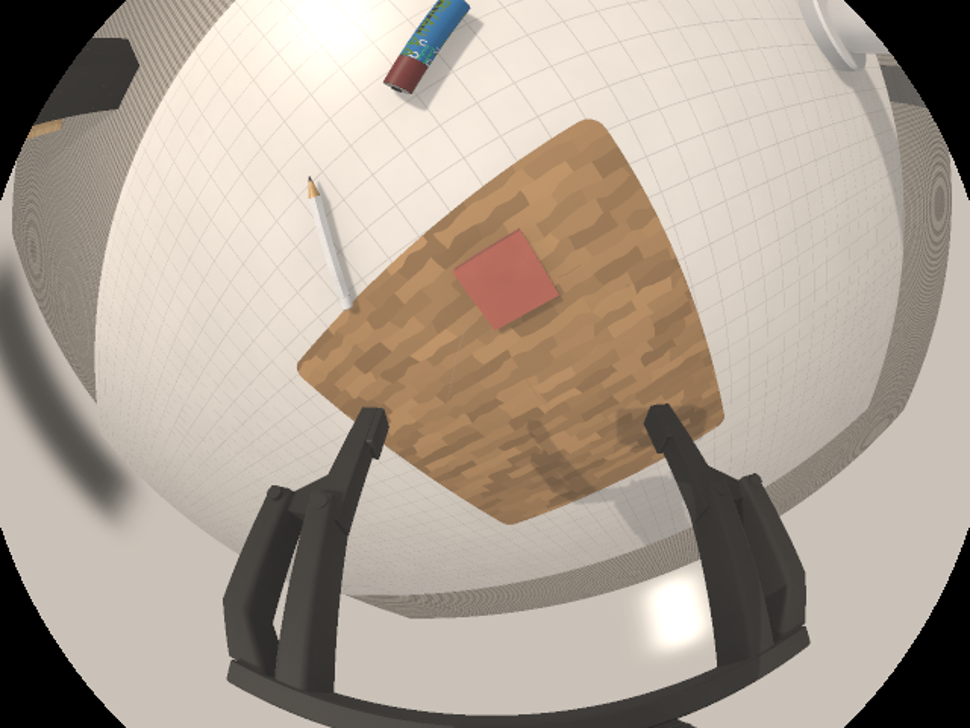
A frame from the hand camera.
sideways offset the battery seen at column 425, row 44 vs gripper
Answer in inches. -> 1.7 inches to the left
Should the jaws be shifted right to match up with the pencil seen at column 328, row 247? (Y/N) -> N
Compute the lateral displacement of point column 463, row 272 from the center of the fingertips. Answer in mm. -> 27 millimetres to the left
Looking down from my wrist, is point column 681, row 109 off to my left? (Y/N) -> N
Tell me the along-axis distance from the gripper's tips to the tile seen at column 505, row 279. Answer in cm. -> 10.8 centimetres
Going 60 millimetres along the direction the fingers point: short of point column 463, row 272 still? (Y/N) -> Y
